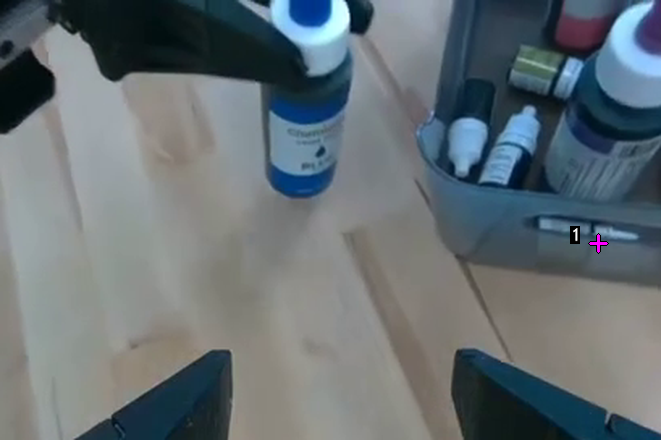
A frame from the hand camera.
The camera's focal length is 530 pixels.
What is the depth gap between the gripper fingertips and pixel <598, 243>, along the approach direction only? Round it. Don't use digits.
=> nine centimetres
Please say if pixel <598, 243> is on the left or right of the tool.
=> right
